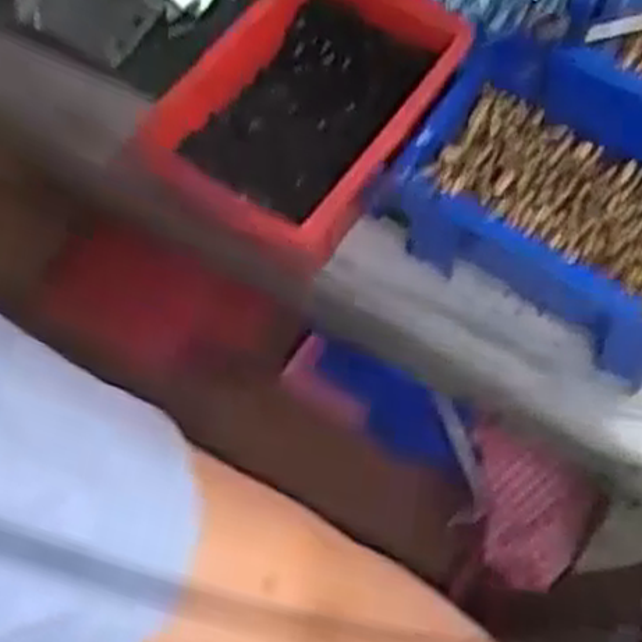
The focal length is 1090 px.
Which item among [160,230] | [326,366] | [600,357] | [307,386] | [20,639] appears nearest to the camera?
[20,639]

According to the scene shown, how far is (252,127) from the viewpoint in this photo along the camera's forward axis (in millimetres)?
508

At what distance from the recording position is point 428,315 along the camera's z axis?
496 millimetres

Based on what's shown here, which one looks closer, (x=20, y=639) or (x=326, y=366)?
(x=20, y=639)

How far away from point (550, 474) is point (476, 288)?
5.72 inches

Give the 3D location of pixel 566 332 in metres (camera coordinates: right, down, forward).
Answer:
(0.108, 0.005, 0.479)

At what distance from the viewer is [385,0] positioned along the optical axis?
0.502m

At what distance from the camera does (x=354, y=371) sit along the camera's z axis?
69.8 cm

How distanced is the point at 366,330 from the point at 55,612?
10.80 inches

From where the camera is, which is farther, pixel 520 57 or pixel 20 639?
pixel 520 57

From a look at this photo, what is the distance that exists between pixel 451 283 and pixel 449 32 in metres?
0.115

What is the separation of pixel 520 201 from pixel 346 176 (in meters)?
0.080

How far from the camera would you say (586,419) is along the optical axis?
1.540 feet

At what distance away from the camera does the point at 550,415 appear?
0.476 m

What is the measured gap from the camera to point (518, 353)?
1.590 feet

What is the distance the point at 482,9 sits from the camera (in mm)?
541

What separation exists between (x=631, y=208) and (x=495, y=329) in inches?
3.18

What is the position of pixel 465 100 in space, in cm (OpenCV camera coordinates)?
(6.8, -10.3, 50.2)

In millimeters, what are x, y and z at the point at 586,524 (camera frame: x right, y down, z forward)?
(141, 108, 582)

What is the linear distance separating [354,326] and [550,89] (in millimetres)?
144

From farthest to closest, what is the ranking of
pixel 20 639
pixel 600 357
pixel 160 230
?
1. pixel 160 230
2. pixel 600 357
3. pixel 20 639

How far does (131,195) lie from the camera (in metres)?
0.553
